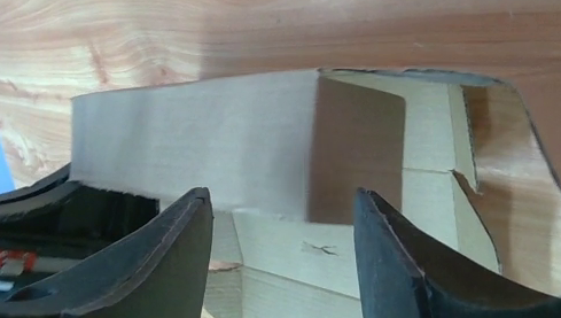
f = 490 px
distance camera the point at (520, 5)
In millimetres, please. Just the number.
188
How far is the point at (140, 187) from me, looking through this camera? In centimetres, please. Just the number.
21.6
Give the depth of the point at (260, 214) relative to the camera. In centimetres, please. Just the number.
16.2
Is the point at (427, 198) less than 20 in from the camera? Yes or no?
Yes
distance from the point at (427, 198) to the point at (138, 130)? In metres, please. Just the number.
0.144
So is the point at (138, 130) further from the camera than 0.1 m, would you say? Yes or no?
Yes
